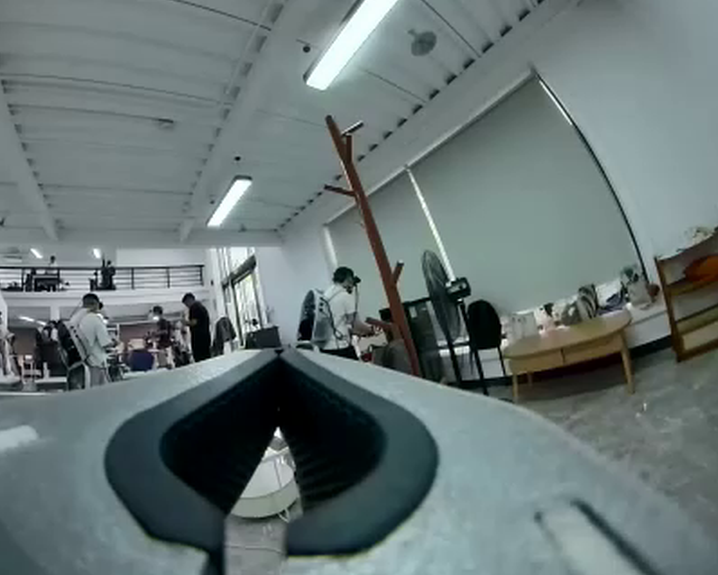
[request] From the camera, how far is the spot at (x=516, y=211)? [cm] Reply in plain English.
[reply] The camera sees the spot at (x=516, y=211) at a depth of 253.4 cm.
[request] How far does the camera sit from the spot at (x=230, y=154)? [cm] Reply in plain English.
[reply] From the viewpoint of this photo, the spot at (x=230, y=154) is 215.6 cm away.
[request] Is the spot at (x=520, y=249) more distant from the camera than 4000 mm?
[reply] No.
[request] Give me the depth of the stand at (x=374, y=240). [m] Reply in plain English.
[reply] The camera is separated from the stand at (x=374, y=240) by 0.747 m.
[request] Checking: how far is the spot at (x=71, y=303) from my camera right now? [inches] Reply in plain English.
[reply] The distance from the camera to the spot at (x=71, y=303) is 143.1 in.
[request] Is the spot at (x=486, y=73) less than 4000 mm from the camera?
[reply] Yes.
